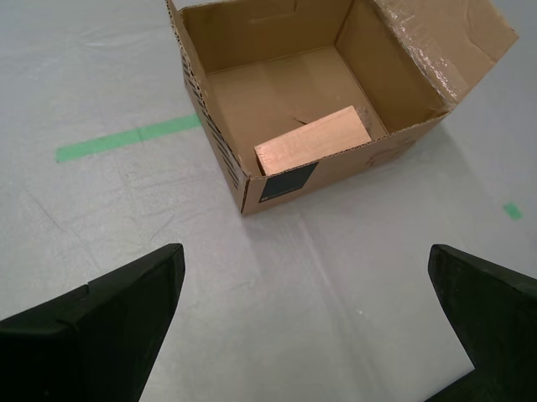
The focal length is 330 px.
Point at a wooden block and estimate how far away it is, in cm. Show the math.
Pixel: (340, 131)
Edges: (260, 163), (361, 123)
Apparent span = √((361 − 260)² + (163 − 123)²) = 109 px
Real span ≈ 12.2 cm
Distance from the camera = focal length × real span / apparent span = 330 × 12.2 / 109 = 36.9 cm
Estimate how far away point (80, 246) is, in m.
0.342
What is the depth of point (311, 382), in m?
0.332
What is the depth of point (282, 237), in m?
0.378
